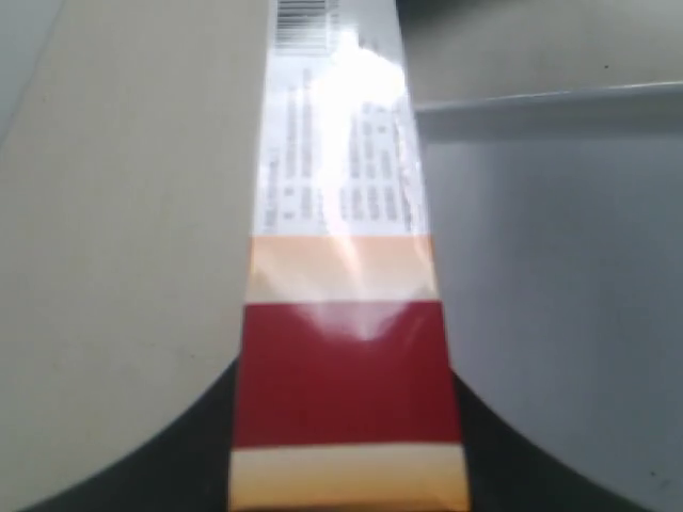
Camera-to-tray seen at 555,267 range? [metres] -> 0.231 metres.
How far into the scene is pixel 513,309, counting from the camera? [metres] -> 0.232 metres.
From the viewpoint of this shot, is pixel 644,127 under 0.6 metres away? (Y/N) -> Y.
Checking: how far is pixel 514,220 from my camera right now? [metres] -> 0.246 metres.
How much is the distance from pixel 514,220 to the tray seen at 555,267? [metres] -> 0.029 metres.
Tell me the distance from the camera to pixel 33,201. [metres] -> 0.409 metres.
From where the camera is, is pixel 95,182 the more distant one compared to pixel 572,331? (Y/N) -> Y.
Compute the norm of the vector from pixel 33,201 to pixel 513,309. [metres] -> 0.364 metres.
